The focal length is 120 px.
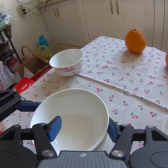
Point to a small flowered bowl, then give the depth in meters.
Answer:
(66,62), 0.408 meters

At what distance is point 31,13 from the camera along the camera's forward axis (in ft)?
4.716

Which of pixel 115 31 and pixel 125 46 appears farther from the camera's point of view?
pixel 115 31

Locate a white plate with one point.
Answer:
(103, 143)

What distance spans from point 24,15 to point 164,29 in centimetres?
175.8

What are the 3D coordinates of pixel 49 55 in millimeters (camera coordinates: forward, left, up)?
(1336, 410, 346)

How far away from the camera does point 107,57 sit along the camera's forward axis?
42.1cm

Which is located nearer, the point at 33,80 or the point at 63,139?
the point at 63,139

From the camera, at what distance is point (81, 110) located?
170mm

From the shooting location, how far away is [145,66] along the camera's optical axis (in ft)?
1.151

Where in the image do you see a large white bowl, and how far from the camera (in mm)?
[71, 103], 173 mm

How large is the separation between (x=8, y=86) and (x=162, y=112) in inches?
47.10

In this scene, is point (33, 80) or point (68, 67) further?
point (33, 80)

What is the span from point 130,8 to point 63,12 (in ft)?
2.865

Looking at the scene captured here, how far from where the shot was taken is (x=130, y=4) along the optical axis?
2.626 ft

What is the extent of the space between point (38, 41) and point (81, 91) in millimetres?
1881

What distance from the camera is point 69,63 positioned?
16.13 inches

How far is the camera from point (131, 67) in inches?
14.09

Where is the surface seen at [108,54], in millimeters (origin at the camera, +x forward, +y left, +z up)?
(435, -94, 112)

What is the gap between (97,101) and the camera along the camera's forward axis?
0.153 m
